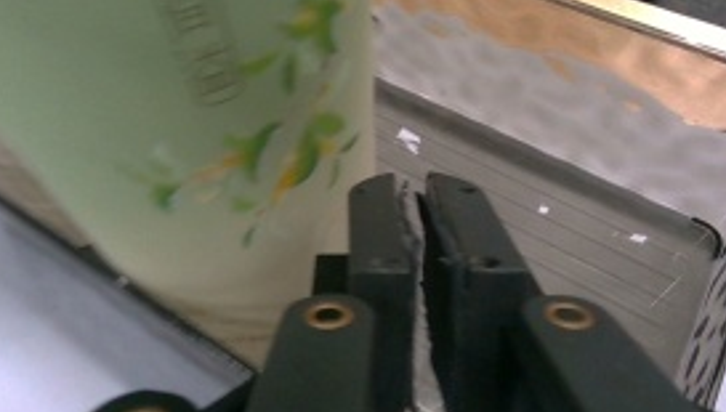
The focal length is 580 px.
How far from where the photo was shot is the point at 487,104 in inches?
9.69

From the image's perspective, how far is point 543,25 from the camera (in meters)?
0.198

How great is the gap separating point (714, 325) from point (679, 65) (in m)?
0.085

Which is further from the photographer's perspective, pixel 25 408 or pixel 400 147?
pixel 400 147

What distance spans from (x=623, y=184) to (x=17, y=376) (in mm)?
240

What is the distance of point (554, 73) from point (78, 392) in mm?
205

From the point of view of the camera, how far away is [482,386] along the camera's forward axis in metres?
0.081

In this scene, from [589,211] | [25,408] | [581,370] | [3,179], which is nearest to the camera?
[581,370]

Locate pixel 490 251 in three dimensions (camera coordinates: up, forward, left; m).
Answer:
(-0.006, 0.083, -0.018)

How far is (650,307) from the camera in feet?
0.686

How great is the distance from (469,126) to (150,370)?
0.161 m

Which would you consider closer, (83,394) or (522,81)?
(83,394)

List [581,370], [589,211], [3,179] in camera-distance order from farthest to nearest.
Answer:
[589,211], [3,179], [581,370]

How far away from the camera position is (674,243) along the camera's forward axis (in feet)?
0.727

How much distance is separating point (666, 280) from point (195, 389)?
0.570 ft

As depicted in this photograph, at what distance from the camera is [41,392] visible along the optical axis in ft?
0.663

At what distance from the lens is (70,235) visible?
0.145 metres

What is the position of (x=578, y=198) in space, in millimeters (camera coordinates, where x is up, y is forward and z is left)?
(3, 233, -87)

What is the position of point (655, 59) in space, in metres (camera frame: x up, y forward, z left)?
(0.048, 0.186, -0.095)

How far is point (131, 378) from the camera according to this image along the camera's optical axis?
0.668 feet

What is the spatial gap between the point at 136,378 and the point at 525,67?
18.1 cm

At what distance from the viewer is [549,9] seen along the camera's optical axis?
0.631ft

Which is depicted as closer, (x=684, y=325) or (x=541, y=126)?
(x=684, y=325)
